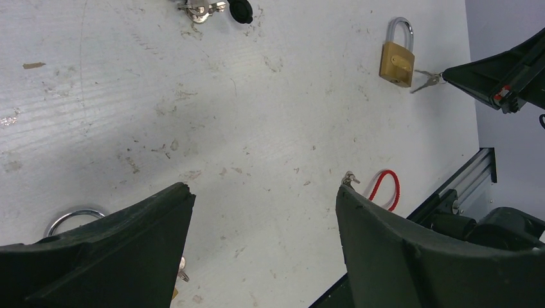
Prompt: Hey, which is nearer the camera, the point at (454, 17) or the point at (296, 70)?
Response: The point at (296, 70).

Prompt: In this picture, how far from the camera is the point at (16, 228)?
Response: 194 millimeters.

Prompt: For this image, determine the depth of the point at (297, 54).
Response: 325 millimeters.

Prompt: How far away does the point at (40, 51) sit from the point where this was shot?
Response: 195 millimeters.

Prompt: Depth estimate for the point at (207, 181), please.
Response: 272 millimeters.

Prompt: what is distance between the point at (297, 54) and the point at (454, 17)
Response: 412 millimeters.

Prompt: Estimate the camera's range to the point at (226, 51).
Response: 274 millimeters.

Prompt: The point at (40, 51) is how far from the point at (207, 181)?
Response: 161 millimeters.

